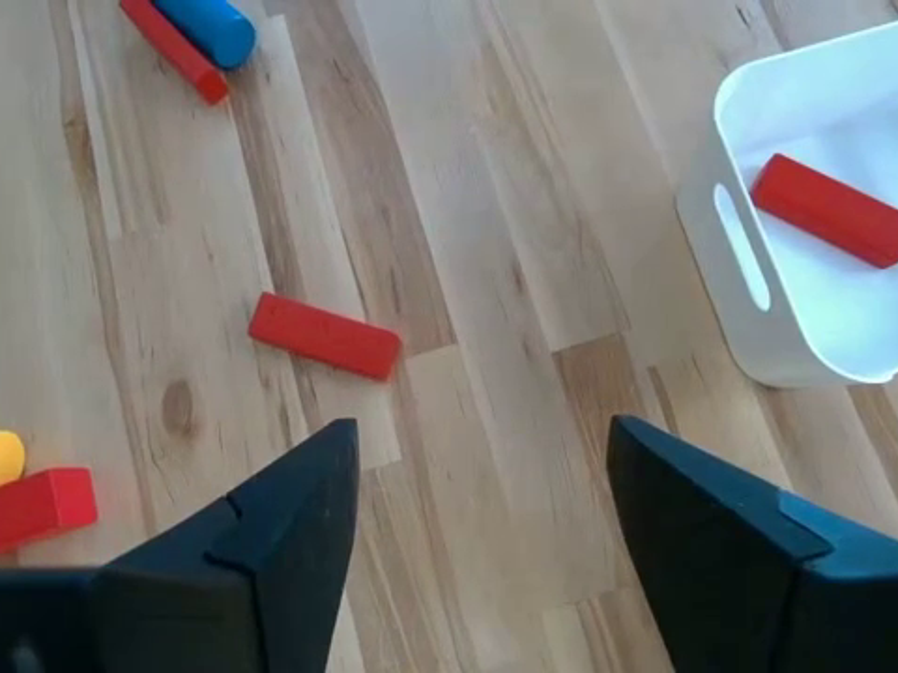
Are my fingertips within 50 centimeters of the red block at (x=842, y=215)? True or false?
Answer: True.
